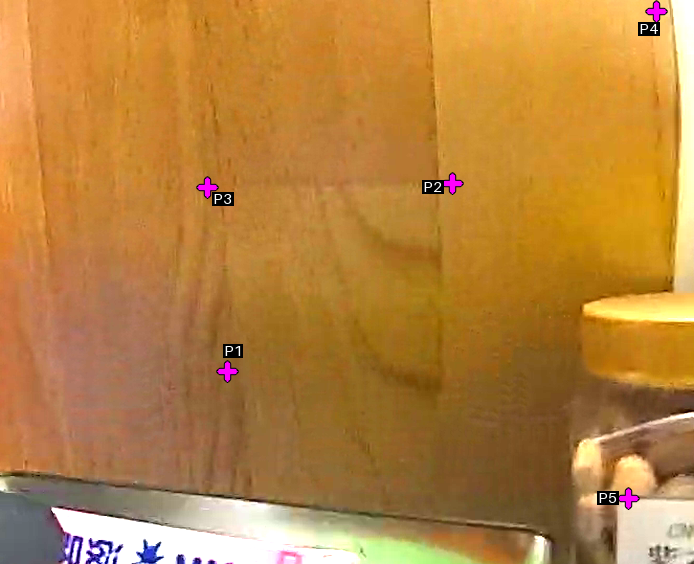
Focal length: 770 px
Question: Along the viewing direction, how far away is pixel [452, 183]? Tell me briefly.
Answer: The depth is 288 mm.

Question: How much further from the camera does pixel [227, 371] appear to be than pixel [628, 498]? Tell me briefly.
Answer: Roughly 128 mm.

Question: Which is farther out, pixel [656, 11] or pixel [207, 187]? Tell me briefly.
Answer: Farther: pixel [207, 187]

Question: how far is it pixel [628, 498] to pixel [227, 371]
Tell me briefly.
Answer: That's roughly 185 mm.

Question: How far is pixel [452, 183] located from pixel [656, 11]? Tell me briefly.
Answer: Around 102 mm, point to point.

